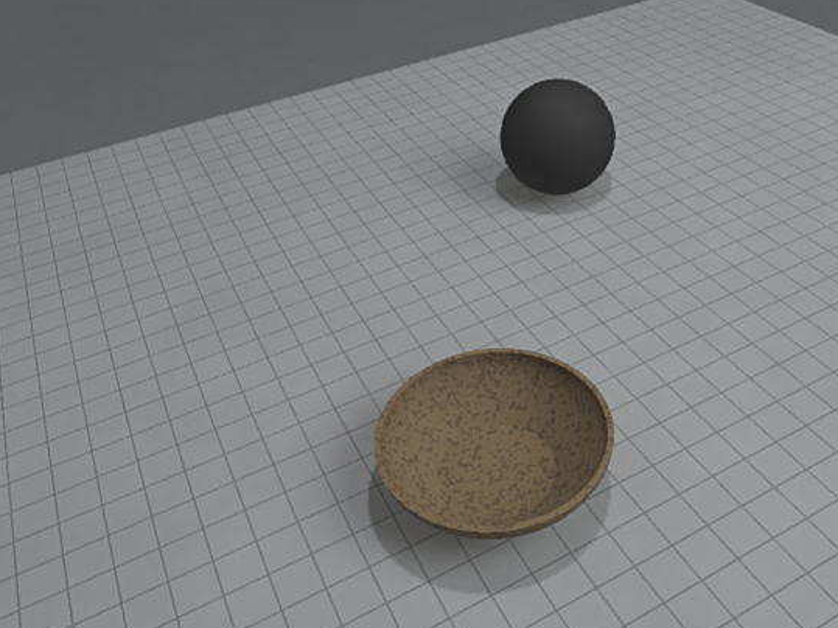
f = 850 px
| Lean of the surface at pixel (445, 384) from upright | 35° |
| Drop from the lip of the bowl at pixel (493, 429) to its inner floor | 2.3 centimeters |
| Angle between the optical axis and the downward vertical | 51° |
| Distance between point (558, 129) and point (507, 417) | 17.1 centimeters |
